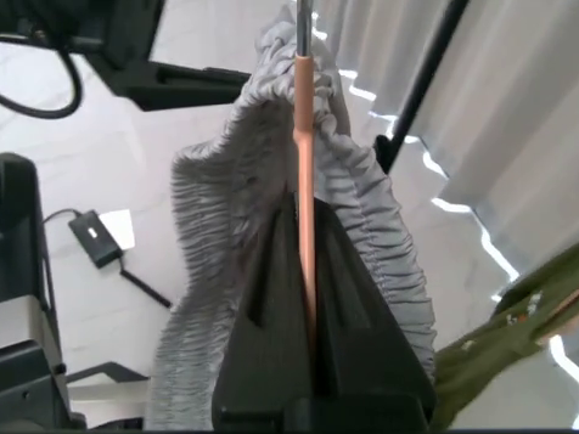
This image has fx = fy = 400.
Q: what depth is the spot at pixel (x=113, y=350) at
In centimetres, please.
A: 112 cm
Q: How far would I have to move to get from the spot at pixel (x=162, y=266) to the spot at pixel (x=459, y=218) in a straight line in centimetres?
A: 113 cm
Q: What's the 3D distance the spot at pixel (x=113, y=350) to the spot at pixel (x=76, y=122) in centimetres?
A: 106 cm
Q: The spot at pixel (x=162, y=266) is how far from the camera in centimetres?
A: 130 cm
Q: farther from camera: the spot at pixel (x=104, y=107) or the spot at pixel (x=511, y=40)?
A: The spot at pixel (x=104, y=107)
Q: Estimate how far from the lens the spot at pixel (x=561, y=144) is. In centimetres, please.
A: 115 cm
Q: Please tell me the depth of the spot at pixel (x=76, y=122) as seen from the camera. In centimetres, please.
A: 166 cm
